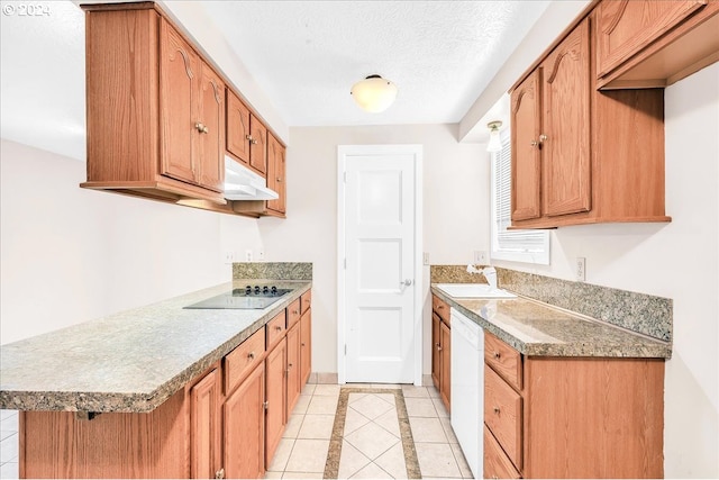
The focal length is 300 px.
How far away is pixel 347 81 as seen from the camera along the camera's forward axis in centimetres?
210

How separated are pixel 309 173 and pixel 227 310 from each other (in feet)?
5.42

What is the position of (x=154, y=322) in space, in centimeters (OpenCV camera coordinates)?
(-97, 39, 142)

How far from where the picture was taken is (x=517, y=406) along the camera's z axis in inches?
47.7

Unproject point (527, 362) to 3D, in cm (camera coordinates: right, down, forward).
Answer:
(65, 48, 117)

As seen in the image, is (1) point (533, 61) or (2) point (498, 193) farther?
(2) point (498, 193)

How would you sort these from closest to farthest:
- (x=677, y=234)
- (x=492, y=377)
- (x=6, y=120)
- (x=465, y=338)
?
(x=677, y=234) → (x=492, y=377) → (x=465, y=338) → (x=6, y=120)

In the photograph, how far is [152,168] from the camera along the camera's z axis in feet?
3.75

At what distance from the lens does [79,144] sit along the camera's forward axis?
119 inches

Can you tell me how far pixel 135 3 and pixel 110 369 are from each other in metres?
1.29

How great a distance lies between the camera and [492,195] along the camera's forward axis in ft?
9.09

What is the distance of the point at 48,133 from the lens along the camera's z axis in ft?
8.93

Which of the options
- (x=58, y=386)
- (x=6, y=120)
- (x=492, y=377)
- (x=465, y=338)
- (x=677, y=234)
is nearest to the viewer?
(x=58, y=386)

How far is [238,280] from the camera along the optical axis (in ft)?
9.44

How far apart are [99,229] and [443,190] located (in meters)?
4.17

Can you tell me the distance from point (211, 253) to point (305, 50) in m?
1.96

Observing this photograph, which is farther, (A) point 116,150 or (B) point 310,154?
(B) point 310,154

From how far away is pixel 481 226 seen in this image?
2820 millimetres

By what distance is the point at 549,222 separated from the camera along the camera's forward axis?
56.4 inches

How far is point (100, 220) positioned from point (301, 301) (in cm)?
314

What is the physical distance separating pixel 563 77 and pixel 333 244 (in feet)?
6.81

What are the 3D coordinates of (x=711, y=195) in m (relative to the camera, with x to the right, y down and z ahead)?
(1.14, -0.15, 0.98)

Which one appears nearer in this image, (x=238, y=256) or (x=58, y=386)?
(x=58, y=386)
